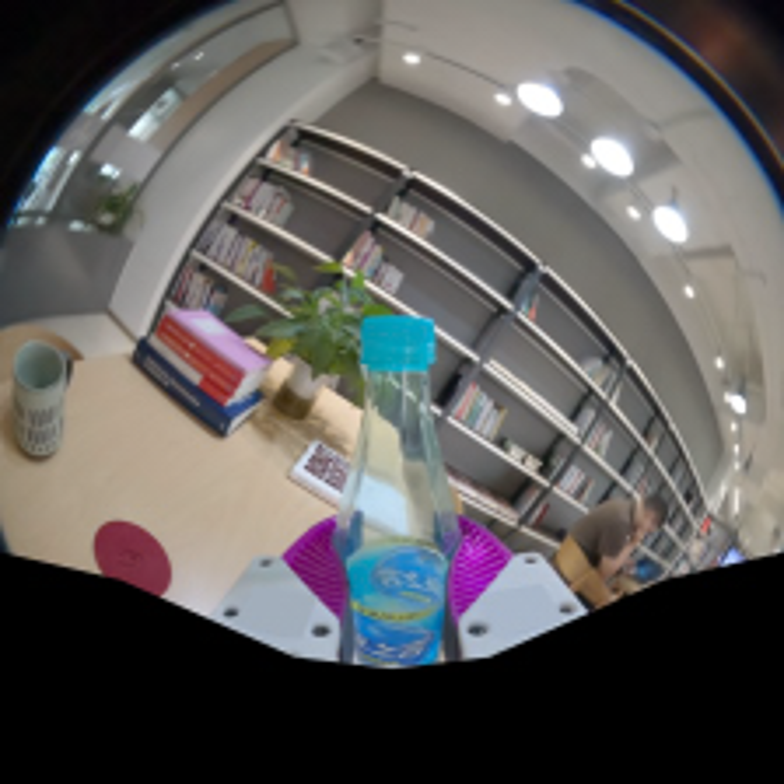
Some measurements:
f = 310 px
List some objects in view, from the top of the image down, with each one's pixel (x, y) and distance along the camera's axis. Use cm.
- pink book: [201, 327], 46.4 cm
- green potted plant: [320, 330], 56.5 cm
- red book: [169, 330], 41.7 cm
- red book: [218, 386], 43.9 cm
- blue book: [222, 418], 43.4 cm
- bookshelf: [586, 428], 208.6 cm
- white QR code card: [323, 470], 54.0 cm

